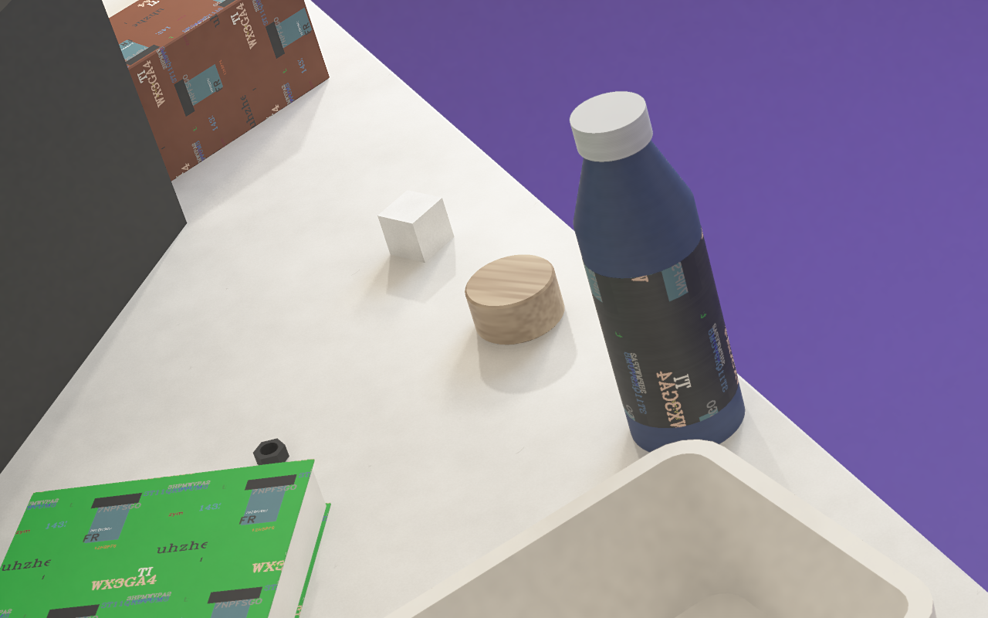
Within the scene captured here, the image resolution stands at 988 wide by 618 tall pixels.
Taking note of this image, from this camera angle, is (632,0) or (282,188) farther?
(632,0)

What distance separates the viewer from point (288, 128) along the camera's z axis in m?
1.32

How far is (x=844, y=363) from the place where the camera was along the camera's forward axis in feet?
6.80

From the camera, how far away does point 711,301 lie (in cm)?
96.8

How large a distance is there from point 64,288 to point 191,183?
15.4 cm

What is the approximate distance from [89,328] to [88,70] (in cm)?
12.5

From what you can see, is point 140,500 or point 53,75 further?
point 53,75

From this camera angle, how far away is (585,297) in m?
1.11

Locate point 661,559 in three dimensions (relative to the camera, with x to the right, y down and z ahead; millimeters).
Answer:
(62, 93, 896)

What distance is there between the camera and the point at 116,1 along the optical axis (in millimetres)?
1513

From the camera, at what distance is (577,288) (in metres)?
1.12

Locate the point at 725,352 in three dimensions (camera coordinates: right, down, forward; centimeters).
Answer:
(9.4, 1.8, 98.3)

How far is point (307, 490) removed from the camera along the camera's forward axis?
1.00 meters

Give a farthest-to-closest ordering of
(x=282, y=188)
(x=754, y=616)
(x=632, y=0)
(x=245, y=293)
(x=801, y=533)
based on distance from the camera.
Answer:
(x=632, y=0) > (x=282, y=188) > (x=245, y=293) > (x=754, y=616) > (x=801, y=533)

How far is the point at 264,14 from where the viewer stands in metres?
1.31

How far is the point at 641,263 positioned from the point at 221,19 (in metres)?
0.43

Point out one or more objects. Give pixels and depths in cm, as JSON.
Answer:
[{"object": "bottle", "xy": [651, 280], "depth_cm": 94.6}, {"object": "nut", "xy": [271, 452], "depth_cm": 106.7}]

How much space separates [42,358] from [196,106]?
21.1cm
